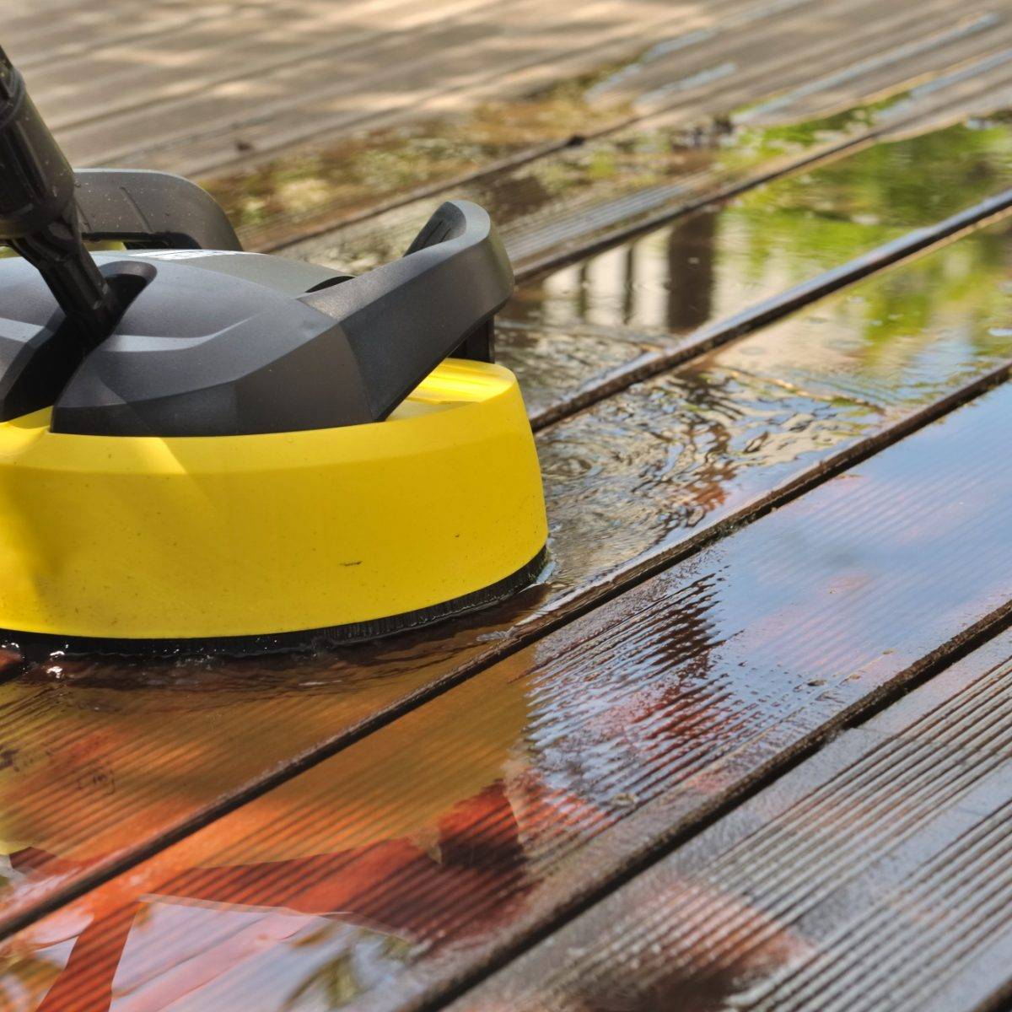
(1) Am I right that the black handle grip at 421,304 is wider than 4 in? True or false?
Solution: False.
